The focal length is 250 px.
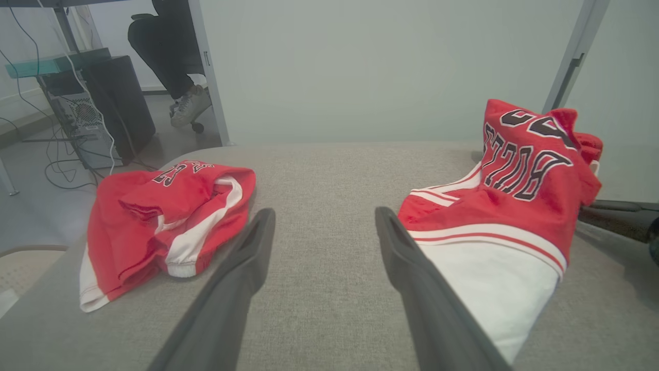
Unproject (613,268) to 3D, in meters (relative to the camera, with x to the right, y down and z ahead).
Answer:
(0.262, 0.066, 0.220)

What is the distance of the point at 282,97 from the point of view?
75.3cm

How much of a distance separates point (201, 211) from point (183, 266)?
0.058 m

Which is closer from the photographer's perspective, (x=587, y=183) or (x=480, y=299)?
(x=480, y=299)

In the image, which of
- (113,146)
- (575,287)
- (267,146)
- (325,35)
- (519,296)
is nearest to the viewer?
(519,296)

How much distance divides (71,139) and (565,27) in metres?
1.906

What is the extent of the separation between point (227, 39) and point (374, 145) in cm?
52.6

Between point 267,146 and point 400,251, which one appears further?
point 267,146

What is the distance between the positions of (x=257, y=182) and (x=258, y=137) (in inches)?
20.52

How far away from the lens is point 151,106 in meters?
2.275

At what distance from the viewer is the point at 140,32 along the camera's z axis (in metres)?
1.183

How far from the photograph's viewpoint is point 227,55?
69.7cm

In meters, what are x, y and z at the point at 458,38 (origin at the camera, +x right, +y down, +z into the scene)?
(0.336, -0.414, 0.649)

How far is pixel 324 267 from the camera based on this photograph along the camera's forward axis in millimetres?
232

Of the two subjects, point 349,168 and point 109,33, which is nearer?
point 349,168

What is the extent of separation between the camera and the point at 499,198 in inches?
9.97

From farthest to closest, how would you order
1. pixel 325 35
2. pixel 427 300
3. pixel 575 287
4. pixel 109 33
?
pixel 109 33 → pixel 325 35 → pixel 575 287 → pixel 427 300

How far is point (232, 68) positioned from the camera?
71.5 centimetres

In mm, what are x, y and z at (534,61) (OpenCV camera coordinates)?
(559, -373, 669)

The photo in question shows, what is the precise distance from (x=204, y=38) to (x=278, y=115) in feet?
0.909

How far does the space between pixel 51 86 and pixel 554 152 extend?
1.678 m

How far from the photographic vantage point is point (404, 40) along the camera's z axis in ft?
2.159

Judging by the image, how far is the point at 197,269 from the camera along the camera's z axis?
0.734ft
